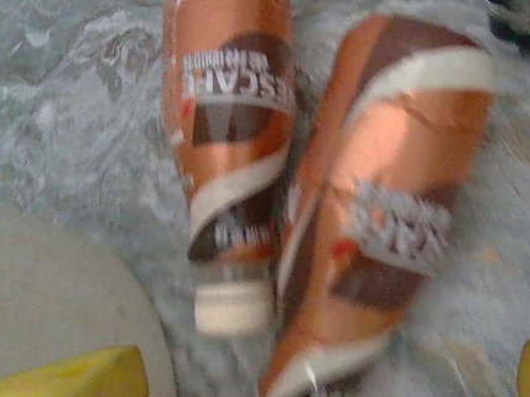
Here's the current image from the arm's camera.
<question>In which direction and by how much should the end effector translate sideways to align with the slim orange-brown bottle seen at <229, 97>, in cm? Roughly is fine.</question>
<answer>Estimate: 4 centimetres to the left.</answer>
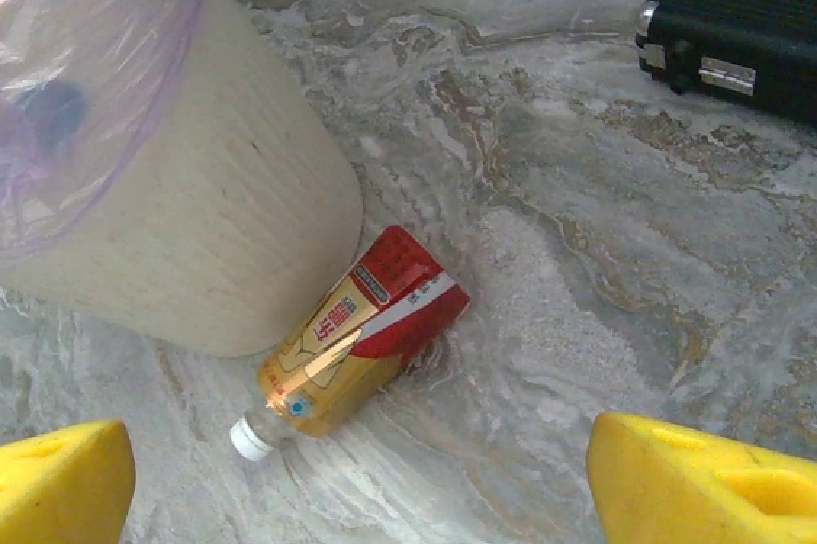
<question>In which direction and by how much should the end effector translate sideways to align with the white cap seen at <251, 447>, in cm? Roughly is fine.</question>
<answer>Estimate: 7 centimetres to the left.</answer>
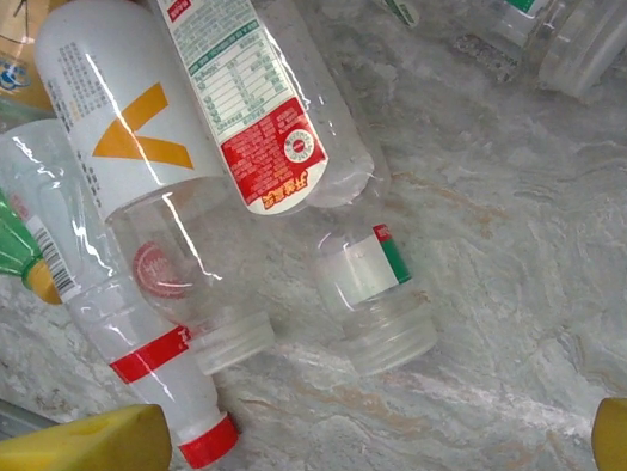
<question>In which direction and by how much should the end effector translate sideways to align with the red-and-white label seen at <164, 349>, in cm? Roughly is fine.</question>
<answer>Estimate: 11 centimetres to the left.</answer>
